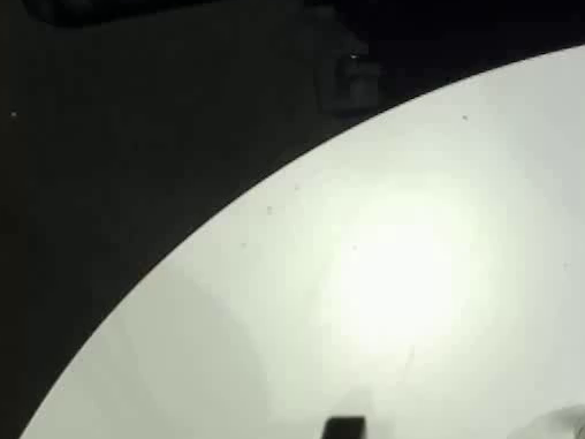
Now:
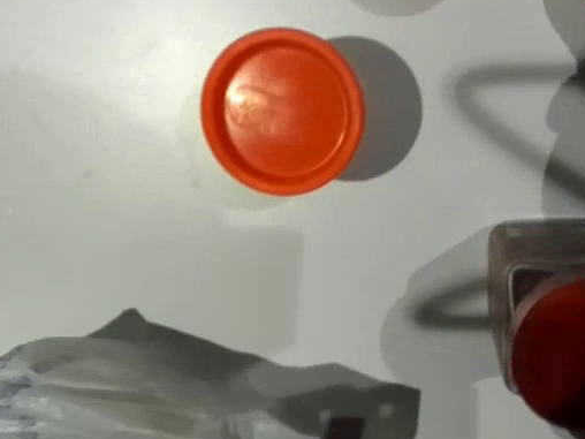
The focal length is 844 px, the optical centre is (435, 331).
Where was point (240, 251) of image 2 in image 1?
out of view
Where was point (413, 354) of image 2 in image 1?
out of view
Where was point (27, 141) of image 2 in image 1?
out of view
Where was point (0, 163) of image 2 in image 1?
out of view
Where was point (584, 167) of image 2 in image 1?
out of view
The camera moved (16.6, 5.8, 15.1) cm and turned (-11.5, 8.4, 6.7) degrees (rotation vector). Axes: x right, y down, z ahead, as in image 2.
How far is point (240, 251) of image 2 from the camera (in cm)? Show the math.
Same point in image 1: out of view, so can't triangulate
Depth by eye ≈ 33.4 cm
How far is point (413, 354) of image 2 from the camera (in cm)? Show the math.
Same point in image 1: out of view, so can't triangulate
Depth by eye ≈ 34.7 cm
